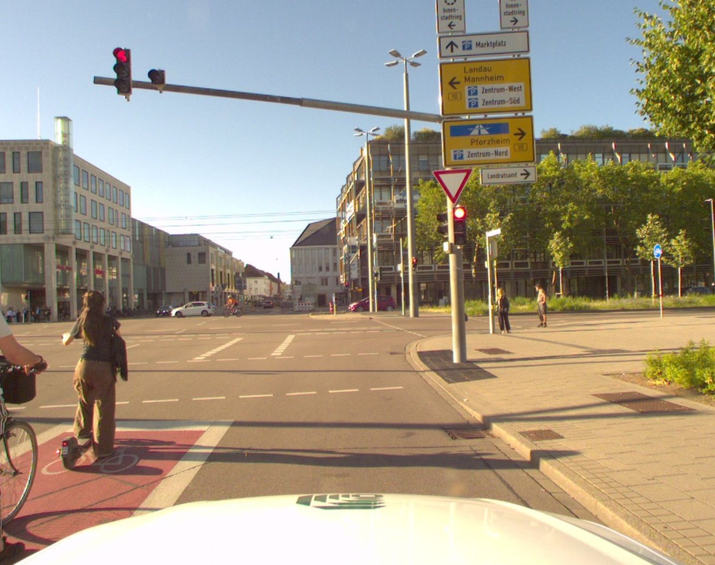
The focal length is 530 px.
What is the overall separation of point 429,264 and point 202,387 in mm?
59285

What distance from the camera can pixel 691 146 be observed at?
301 inches

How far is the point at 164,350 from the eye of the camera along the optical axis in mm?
15097

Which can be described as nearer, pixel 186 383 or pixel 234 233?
pixel 186 383

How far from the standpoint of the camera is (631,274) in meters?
65.0

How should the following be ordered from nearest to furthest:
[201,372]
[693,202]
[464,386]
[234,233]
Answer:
1. [464,386]
2. [201,372]
3. [234,233]
4. [693,202]

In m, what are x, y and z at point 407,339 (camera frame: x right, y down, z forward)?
(1.58, 1.83, 17.10)

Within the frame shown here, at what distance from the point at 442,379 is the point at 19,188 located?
66238 millimetres

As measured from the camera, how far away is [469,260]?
6311 cm

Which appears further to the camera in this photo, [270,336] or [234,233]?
[234,233]

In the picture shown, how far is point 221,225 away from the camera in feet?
120

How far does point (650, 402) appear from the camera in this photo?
663 centimetres

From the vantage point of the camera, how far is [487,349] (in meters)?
13.6

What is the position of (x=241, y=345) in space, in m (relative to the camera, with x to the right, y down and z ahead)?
(-3.60, 1.94, 16.24)

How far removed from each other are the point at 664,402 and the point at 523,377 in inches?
104

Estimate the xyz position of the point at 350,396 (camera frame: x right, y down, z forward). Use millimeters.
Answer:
(-114, 1654, 7739)

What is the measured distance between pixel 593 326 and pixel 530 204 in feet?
168

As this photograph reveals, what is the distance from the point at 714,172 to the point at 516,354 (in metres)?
5.65

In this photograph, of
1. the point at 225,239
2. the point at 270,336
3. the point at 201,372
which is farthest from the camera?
the point at 225,239

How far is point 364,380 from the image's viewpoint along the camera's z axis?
923 cm

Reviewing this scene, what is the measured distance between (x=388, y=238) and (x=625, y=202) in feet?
89.6

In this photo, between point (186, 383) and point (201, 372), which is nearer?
point (186, 383)

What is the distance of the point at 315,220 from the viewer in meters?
37.5
